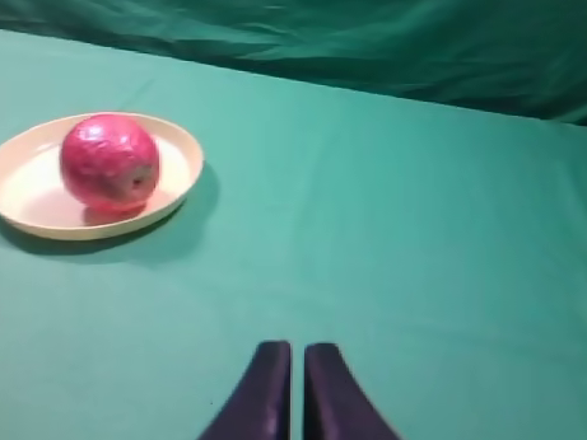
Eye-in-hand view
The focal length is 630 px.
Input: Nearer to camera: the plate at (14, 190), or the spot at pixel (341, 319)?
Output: spot at pixel (341, 319)
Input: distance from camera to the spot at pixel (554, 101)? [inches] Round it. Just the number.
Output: 29
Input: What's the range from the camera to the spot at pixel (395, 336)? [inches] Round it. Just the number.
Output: 17
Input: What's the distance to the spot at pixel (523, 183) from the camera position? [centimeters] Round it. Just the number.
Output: 60
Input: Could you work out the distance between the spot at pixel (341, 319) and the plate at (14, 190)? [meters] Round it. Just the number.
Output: 0.31
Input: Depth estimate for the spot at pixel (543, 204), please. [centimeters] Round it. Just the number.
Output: 57
